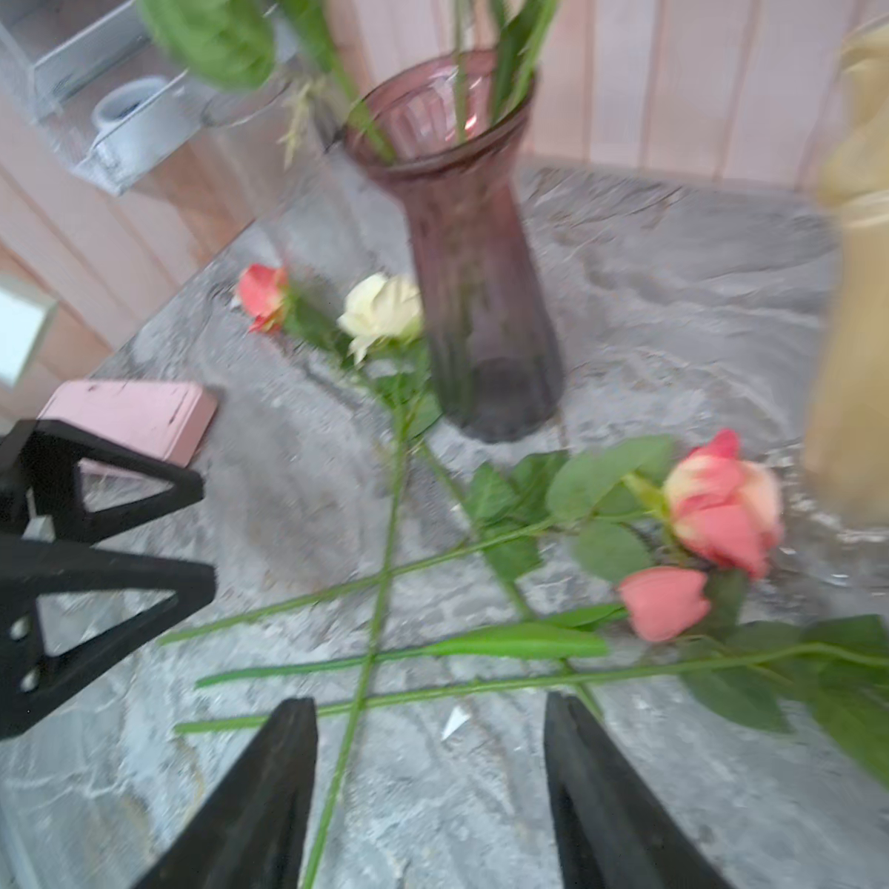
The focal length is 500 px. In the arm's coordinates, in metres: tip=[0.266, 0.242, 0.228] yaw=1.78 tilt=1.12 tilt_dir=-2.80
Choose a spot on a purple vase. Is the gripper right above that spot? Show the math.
Purple vase: at (489, 328)
Going straight down, the gripper lands at: (548, 792)
Error right in the image ~ 0.003 m
Error up in the image ~ 0.220 m
Image right, in the arm's axes = (cos(yaw), sin(yaw)) = (cos(1.78), sin(1.78)) = (-0.208, 0.978)
Image up, in the arm's axes = (-sin(yaw), cos(yaw)) = (-0.978, -0.208)
Move = error right * image right + error up * image up = 0.003 * (-0.208, 0.978) + 0.220 * (-0.978, -0.208) = (-0.216, -0.043) m
Target = tip + move = (0.266, 0.242) + (-0.216, -0.043) = (0.050, 0.199) m
Distance to move = sqrt((-0.216)**2 + (-0.043)**2) = 0.220 m
Lined up (within 0.02 m)? 0.220 >= 0.02, so no
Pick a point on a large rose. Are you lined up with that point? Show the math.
Large rose: at (721, 492)
Going straight down, the gripper lands at: (548, 792)
Error right in the image ~ 0.115 m
Error up in the image ~ 0.124 m
Image right, in the arm's axes = (cos(yaw), sin(yaw)) = (cos(1.78), sin(1.78)) = (-0.208, 0.978)
Image up, in the arm's axes = (-sin(yaw), cos(yaw)) = (-0.978, -0.208)
Move = error right * image right + error up * image up = 0.115 * (-0.208, 0.978) + 0.124 * (-0.978, -0.208) = (-0.145, 0.087) m
Target = tip + move = (0.266, 0.242) + (-0.145, 0.087) = (0.121, 0.329) m
Distance to move = sqrt((-0.145)**2 + 0.087**2) = 0.169 m
Lined up (within 0.02 m)? 0.169 >= 0.02, so no
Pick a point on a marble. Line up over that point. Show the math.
Marble: at (687, 279)
Going straight down, the gripper lands at: (548, 792)
Error right in the image ~ 0.165 m
Error up in the image ~ 0.346 m
Image right, in the arm's axes = (cos(yaw), sin(yaw)) = (cos(1.78), sin(1.78)) = (-0.208, 0.978)
Image up, in the arm's axes = (-sin(yaw), cos(yaw)) = (-0.978, -0.208)
Move = error right * image right + error up * image up = 0.165 * (-0.208, 0.978) + 0.346 * (-0.978, -0.208) = (-0.373, 0.089) m
Target = tip + move = (0.266, 0.242) + (-0.373, 0.089) = (-0.107, 0.331) m
Distance to move = sqrt((-0.373)**2 + 0.089**2) = 0.383 m
Lined up before moving (within 0.02 m)? 0.383 >= 0.02, so no
